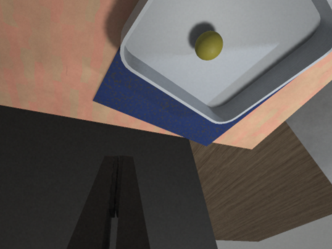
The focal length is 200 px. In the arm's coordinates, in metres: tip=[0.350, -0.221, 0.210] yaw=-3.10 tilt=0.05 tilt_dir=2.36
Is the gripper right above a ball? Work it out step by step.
Ball: pixel (208, 45)
Where the gripper would land: (124, 11)
Gap right in the image ≈ 0.117 m
Gap up in the image ≈ -0.028 m
Image right, in the arm's axes = (cos(yaw), sin(yaw)) = (cos(-3.10), sin(-3.10)) = (-0.999, -0.042)
Image up, in the arm's axes = (-sin(yaw), cos(yaw)) = (0.042, -0.999)
Move = gap right * image right + gap up * image up = 0.117 * (-0.999, -0.042) + (-0.028) * (0.042, -0.999) = (-0.118, 0.023) m
New position = tip + move = (0.350, -0.221) + (-0.118, 0.023) = (0.232, -0.198) m
Length of the move = sqrt((-0.118)^2 + 0.023^2) = 0.120 m
Lined up (within 0.02 m)? 0.120 >= 0.02, so no
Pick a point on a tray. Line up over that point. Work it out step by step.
Tray: pixel (248, 55)
Where the gripper would land: (124, 11)
Gap right in the image ≈ 0.203 m
Gap up in the image ≈ -0.060 m
Image right, in the arm's axes = (cos(yaw), sin(yaw)) = (cos(-3.10), sin(-3.10)) = (-0.999, -0.042)
Image up, in the arm's axes = (-sin(yaw), cos(yaw)) = (0.042, -0.999)
Move = gap right * image right + gap up * image up = 0.203 * (-0.999, -0.042) + (-0.060) * (0.042, -0.999) = (-0.205, 0.051) m
New position = tip + move = (0.350, -0.221) + (-0.205, 0.051) = (0.145, -0.170) m
Length of the move = sqrt((-0.205)^2 + 0.051^2) = 0.211 m
Lined up already (within 0.02 m)? 0.211 >= 0.02, so no
